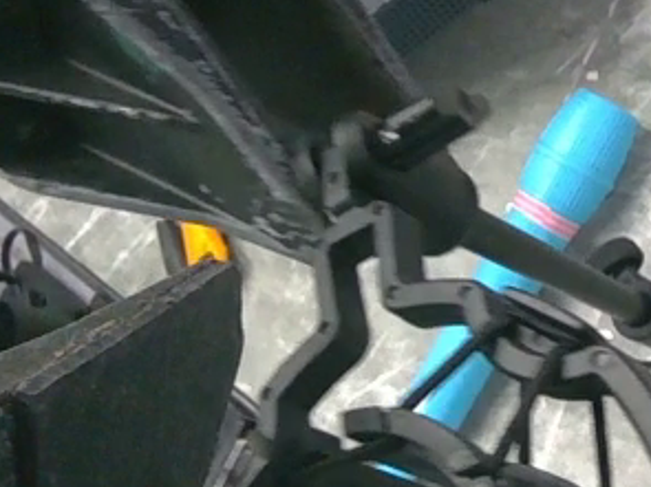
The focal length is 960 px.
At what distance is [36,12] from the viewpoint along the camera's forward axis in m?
0.20

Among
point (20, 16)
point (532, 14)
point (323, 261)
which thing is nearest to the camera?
point (323, 261)

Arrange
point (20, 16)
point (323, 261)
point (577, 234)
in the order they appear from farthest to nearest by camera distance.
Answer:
point (577, 234) > point (20, 16) > point (323, 261)

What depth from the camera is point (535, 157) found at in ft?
1.52

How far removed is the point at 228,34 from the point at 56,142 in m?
0.04

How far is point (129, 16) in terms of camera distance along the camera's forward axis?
17.9 centimetres

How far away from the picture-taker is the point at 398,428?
0.14 meters

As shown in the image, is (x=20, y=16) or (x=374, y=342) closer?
(x=20, y=16)

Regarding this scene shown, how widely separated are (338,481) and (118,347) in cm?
5.1

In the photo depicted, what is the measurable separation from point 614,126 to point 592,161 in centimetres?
2.1

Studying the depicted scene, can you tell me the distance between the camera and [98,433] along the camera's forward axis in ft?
0.37

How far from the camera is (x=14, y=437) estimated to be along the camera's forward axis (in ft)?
0.32

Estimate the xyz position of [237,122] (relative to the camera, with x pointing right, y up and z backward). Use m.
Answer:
(-0.015, 0.023, -0.183)

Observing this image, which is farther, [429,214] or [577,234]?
[577,234]

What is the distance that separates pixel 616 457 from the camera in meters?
0.44

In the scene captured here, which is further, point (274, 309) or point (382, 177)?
point (274, 309)

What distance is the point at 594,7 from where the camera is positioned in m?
0.51

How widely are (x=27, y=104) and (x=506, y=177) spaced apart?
1.143ft

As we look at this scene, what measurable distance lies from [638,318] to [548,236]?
16.4 cm

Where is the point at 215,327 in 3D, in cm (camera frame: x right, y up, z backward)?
(-1.5, -1.2, -14.4)

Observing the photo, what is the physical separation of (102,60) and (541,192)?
29.7cm

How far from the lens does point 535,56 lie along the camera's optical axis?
0.53m

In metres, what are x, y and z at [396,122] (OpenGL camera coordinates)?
(0.014, 0.023, -0.184)
